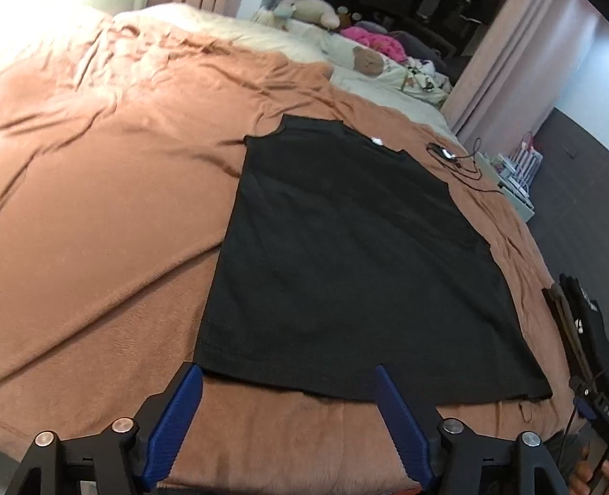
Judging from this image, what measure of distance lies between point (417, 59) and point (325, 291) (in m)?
1.86

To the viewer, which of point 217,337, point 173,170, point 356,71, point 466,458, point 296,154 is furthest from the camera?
point 356,71

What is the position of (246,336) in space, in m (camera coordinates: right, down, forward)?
(-0.042, 0.064, 0.201)

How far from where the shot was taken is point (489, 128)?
1.48 meters

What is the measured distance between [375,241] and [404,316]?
102 mm

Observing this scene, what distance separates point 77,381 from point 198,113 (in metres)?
0.47

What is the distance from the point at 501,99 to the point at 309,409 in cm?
199.4

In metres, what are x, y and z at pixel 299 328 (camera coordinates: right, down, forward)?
(-0.003, 0.063, 0.223)

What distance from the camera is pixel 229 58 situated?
28.29 inches

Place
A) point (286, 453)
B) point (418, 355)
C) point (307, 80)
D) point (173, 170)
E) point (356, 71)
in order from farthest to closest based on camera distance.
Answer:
point (356, 71) → point (307, 80) → point (173, 170) → point (418, 355) → point (286, 453)

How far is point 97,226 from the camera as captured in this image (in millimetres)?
221

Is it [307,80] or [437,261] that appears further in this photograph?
[307,80]

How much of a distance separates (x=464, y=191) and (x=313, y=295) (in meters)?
0.65

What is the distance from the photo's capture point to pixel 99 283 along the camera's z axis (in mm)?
187

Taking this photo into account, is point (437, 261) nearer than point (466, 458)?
No

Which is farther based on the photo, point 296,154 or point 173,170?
point 296,154

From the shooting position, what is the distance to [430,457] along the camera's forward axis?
0.06 m

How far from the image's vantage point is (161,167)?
31.4 cm

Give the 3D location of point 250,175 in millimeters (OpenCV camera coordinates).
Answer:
(-63, -87, 342)

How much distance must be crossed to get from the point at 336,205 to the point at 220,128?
0.800 ft

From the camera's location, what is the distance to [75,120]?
1.049 ft

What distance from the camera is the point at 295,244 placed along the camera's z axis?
0.29 meters

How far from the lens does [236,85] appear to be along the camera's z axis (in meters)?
0.60
